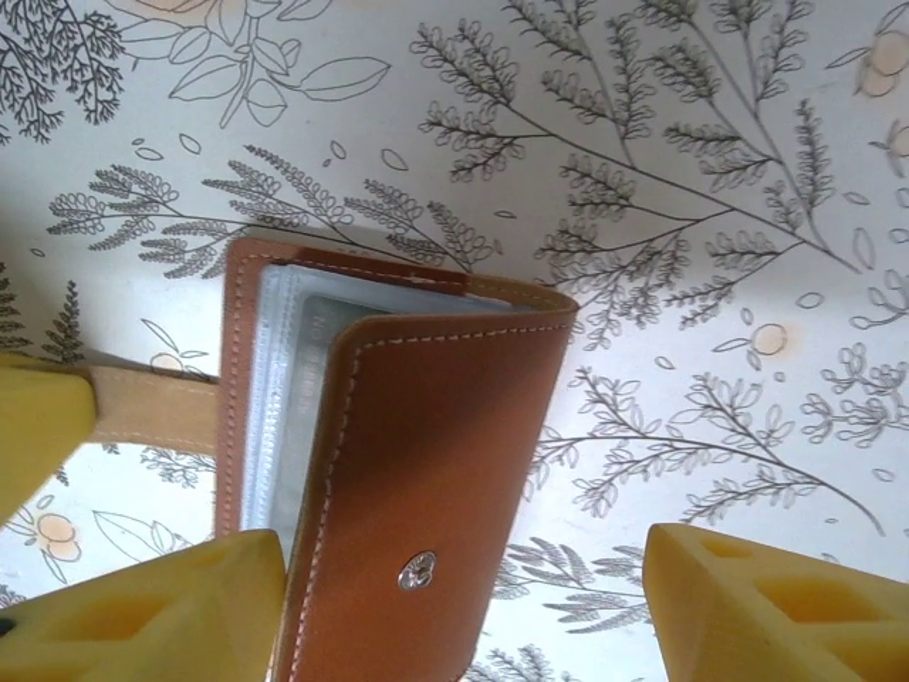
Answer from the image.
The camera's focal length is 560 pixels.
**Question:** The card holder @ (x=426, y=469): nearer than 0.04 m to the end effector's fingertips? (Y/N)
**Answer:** Y.

